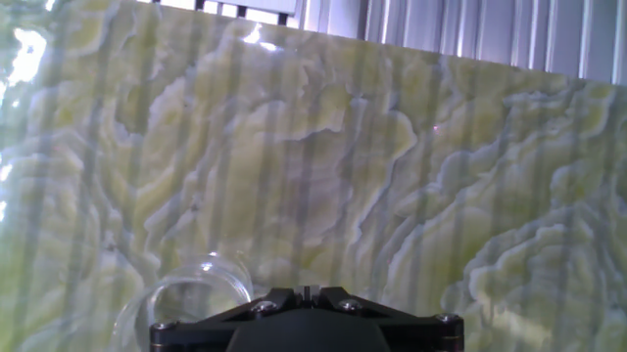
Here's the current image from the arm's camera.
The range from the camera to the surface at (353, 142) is 0.442 meters.
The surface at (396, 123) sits 0.448 meters from the camera.
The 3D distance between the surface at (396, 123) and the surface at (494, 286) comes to 0.194 meters.
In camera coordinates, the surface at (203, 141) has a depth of 0.424 meters.
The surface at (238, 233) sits 0.426 meters from the camera.
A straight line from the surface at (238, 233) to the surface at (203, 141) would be 0.095 meters long.
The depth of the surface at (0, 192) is 0.401 meters.
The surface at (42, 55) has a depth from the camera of 0.409 meters.
